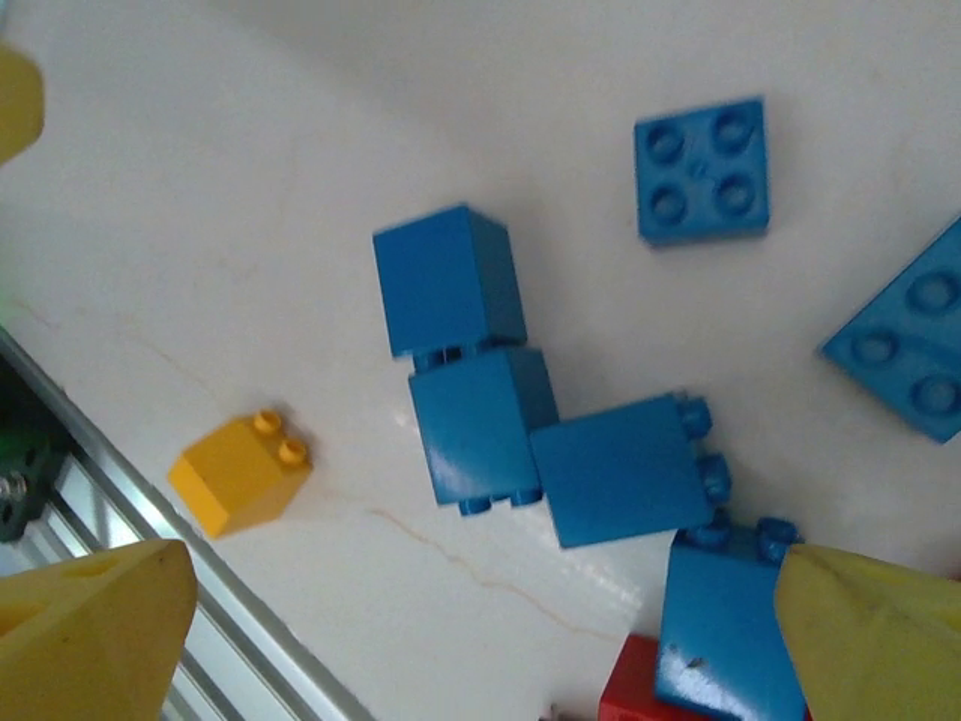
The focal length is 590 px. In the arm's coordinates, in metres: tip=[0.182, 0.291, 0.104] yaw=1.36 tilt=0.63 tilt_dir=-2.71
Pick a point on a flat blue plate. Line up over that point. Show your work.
Flat blue plate: pixel (701, 168)
Spot straight below the gripper: (580, 500)
Offset right in the picture ≈ 0.029 m
Offset up in the picture ≈ 0.084 m
Picture right, in the arm's axes = (cos(yaw), sin(yaw)) = (cos(1.36), sin(1.36)) = (0.209, 0.978)
Picture up, in the arm's axes = (-sin(yaw), cos(yaw)) = (-0.978, 0.209)
Move = offset right * picture right + offset up * picture up = 0.029 * (0.209, 0.978) + 0.084 * (-0.978, 0.209) = (-0.076, 0.046) m
New position = tip + move = (0.182, 0.291) + (-0.076, 0.046) = (0.106, 0.337) m
Length of the move = sqrt((-0.076)^2 + 0.046^2) = 0.089 m
Already lined up (within 0.02 m)? 0.089 >= 0.02, so no
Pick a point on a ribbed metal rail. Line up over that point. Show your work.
Ribbed metal rail: pixel (225, 661)
Spot straight below the gripper: (580, 500)
Offset right in the picture ≈ -0.158 m
Offset up in the picture ≈ -0.088 m
Picture right, in the arm's axes = (cos(yaw), sin(yaw)) = (cos(1.36), sin(1.36)) = (0.209, 0.978)
Picture up, in the arm's axes = (-sin(yaw), cos(yaw)) = (-0.978, 0.209)
Move = offset right * picture right + offset up * picture up = -0.158 * (0.209, 0.978) + (-0.088) * (-0.978, 0.209) = (0.053, -0.173) m
New position = tip + move = (0.182, 0.291) + (0.053, -0.173) = (0.235, 0.118) m
Length of the move = sqrt(0.053^2 + (-0.173)^2) = 0.181 m
Already lined up (within 0.02 m)? 0.181 >= 0.02, so no
